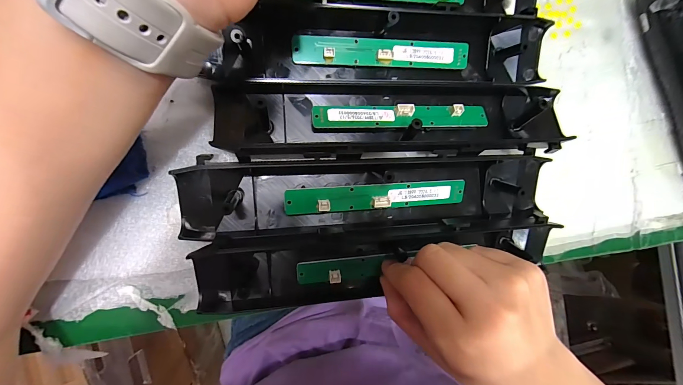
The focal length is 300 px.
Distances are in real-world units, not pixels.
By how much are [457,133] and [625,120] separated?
0.558ft

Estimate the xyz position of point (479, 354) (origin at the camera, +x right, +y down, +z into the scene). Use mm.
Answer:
(67, 78, 142)

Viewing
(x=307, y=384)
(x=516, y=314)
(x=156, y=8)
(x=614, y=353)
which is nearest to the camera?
(x=156, y=8)

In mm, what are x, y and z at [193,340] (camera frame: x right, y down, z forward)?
(-381, 381, 759)

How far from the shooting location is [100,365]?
1.390 ft

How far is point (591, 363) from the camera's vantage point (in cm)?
111.5

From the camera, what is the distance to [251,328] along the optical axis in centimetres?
39.6

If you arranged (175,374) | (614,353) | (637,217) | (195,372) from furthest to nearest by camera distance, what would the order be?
(614,353)
(195,372)
(175,374)
(637,217)

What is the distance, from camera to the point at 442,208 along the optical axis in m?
0.239

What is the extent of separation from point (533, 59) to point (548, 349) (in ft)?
0.732

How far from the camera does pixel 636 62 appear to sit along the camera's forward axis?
10.81 inches

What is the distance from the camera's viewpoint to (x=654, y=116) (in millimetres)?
275

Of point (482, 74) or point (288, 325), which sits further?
point (288, 325)

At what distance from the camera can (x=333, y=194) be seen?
0.690 feet

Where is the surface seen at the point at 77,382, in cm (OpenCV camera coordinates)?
(-36.4, 26.2, 40.8)

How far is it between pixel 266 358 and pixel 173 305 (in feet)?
0.493

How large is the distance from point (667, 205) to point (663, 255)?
162mm

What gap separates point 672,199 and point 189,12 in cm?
41.2

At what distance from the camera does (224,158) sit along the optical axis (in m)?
0.210

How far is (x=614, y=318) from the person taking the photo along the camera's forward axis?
1.066 meters

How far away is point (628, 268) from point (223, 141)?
125.4 centimetres

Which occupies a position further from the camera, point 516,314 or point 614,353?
point 614,353
